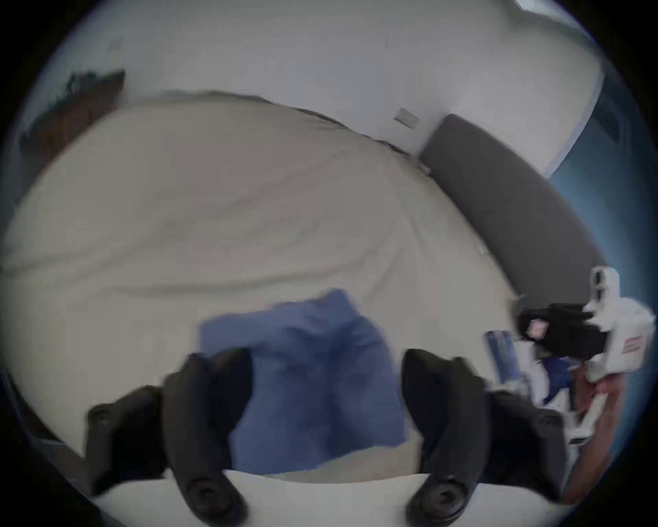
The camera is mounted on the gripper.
Please compute the straight-line distance between the surface at (196, 315) and the surface at (259, 319). Answer in mm. Return JSON.
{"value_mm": 76}
which is nearer, the surface at (229, 109) or the surface at (259, 319)
Return JSON.
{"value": "surface at (259, 319)"}
How far into the scene is the surface at (427, 252), counting from the camera (mm)? Return JSON.
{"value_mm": 467}
Answer this for the image: the surface at (196, 315) closer to the camera than the surface at (434, 120)? Return JSON.
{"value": true}
What's the camera depth reading for the surface at (440, 151) (mm)? Return JSON.
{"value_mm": 1059}
Estimate, in the real 3D scene, the distance from the surface at (434, 120) to the surface at (440, 151). Answer in mm. Return JSON.
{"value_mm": 276}
Tell me how far into the scene the surface at (218, 230) sits, measured from the camera. Answer in mm. Return JSON.
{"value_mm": 265}
